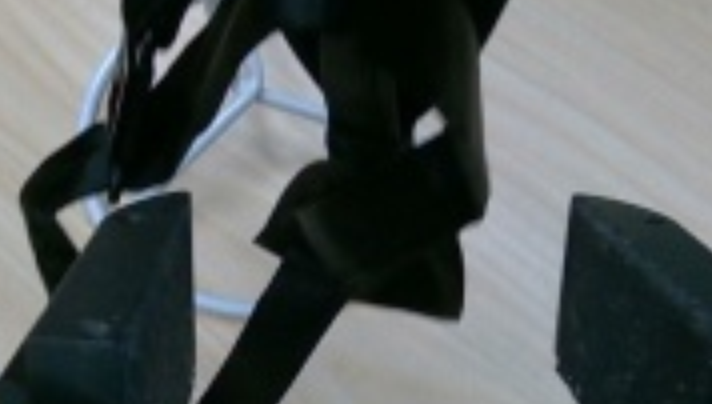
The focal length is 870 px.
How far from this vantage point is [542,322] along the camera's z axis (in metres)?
0.281

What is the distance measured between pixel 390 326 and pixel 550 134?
3.50 inches

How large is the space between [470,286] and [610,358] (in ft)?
0.638

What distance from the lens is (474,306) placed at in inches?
11.12

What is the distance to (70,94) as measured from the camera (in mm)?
317

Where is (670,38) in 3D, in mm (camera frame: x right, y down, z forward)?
(113, -59, 322)

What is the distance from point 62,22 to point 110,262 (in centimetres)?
27.3

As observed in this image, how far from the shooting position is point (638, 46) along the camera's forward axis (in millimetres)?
321

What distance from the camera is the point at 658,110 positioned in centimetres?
31.0

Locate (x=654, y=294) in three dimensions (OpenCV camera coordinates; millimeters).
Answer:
(28, 9, 82)

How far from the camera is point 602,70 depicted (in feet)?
1.040

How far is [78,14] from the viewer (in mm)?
331

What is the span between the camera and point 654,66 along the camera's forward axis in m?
0.317

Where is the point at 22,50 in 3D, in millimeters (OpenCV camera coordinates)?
(-127, -58, 324)

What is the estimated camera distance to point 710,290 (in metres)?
0.080

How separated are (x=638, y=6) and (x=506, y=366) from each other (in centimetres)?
14.6
